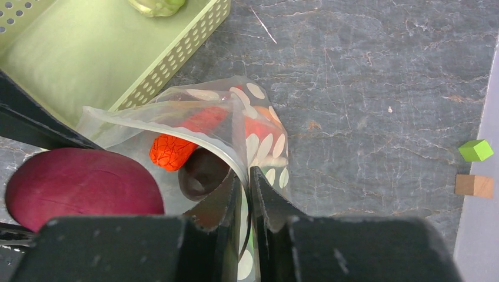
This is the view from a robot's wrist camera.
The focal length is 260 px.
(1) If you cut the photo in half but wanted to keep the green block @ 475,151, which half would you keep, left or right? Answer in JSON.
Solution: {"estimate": "right"}
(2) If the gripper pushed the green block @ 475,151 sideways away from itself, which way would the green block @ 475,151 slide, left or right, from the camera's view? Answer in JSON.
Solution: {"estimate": "right"}
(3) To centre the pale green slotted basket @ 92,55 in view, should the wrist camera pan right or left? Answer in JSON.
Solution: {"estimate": "left"}
